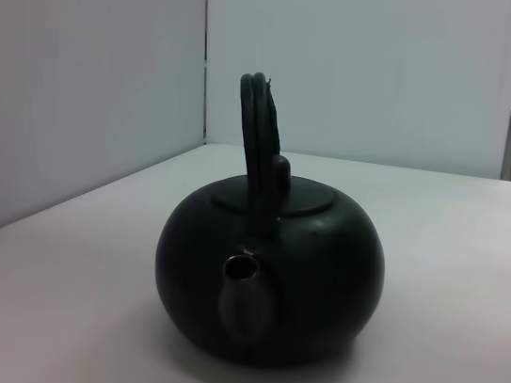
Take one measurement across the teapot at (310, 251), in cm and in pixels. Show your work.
Real span ≈ 12.1 cm
Edge pixels: (195, 191), (381, 289)
Span in the image = sqrt((381 - 195)^2 + (289 - 191)^2) = 210 px
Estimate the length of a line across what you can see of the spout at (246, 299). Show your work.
Real span ≈ 2.5 cm
Edge pixels: (219, 299), (273, 299)
Span in the image = 273 - 219 = 54 px
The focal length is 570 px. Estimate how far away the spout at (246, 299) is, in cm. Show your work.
Distance from the camera = focal length * real span / span in the image = 570 * 2.5 / 54 = 26.4 cm
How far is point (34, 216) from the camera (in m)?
0.533
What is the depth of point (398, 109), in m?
0.732
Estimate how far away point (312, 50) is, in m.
0.752
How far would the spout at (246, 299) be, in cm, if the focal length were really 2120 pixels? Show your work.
Distance from the camera = focal length * real span / span in the image = 2120 * 2.5 / 54 = 98.1 cm
